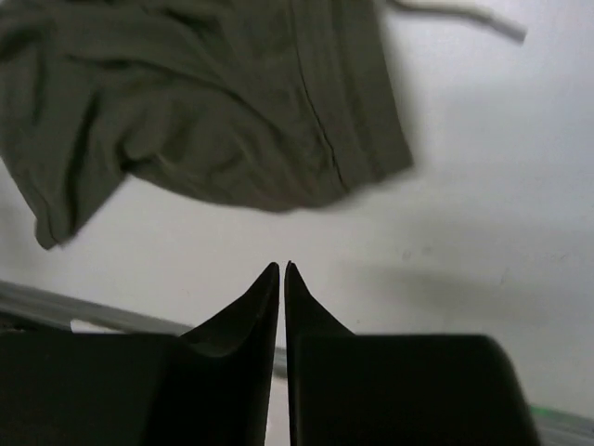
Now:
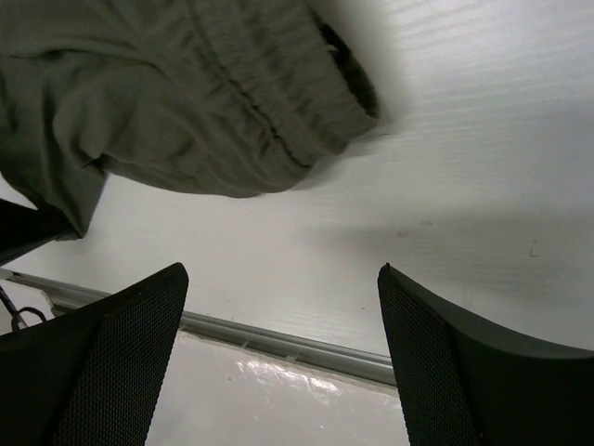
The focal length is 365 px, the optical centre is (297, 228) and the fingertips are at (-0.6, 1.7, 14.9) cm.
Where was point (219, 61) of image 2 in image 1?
[310, 99]
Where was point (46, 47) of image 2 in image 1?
[118, 56]
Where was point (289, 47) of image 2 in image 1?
[370, 100]
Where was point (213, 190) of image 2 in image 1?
[245, 203]
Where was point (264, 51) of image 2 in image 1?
[350, 99]
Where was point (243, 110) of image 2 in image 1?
[317, 138]
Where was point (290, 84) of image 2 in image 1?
[361, 126]
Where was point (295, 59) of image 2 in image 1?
[371, 110]
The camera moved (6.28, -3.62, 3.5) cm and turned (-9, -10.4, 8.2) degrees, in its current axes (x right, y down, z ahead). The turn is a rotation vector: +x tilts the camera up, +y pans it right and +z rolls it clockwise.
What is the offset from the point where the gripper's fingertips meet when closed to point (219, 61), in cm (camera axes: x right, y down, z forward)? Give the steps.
Same point in image 1: (310, 99)
Lens distortion: small
Corrected for the turn = (310, 99) rotated by (9, 10.4, -8.2) degrees = (356, 21)
Shift in x = 356 - 219 = 137 px
Pixels from centre = 356 - 297 = 59 px
Depth = (focal length * move right - pixels from centre * move ahead) / shift = (365 * 6.28 - 59 * 3.5) / 137 = (2292.2 - 206.5) / 137 = 2085.7 / 137 = 15.2 cm
Right of the camera = (x - centre x) * depth / focal length = (219 - 297) * 15.2 / 365 = -3.2 cm
Down from the camera = (y - centre y) * depth / focal length = (61 - 228) * 15.2 / 365 = -7.0 cm
From the fingertips = (right, down, depth) - fingertips = (-3.2, -7.0, 15.2) - (-0.6, 1.7, 14.9) = (-2.6, -8.7, 0.3) cm
Between the fingers? no
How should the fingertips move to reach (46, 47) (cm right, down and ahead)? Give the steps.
Same point in image 1: (118, 56)
Lens distortion: small
Corrected for the turn = (118, 56) rotated by (9, 10.4, -8.2) degrees = (157, 21)
Shift in x = 157 - 46 = 111 px
Pixels from centre = 157 - 297 = -140 px
Depth = (focal length * move right - pixels from centre * move ahead) / shift = (365 * 6.28 - (-140) * 3.5) / 111 = (2292.2 - (-490)) / 111 = 2782.2 / 111 = 25.1 cm
Right of the camera: about -17.5 cm
Down from the camera: about -12.7 cm
From the fingertips = (right, down, depth) - fingertips = (-17.5, -12.7, 25.1) - (-0.6, 1.7, 14.9) = (-16.9, -14.4, 10.2) cm
Between the fingers? no
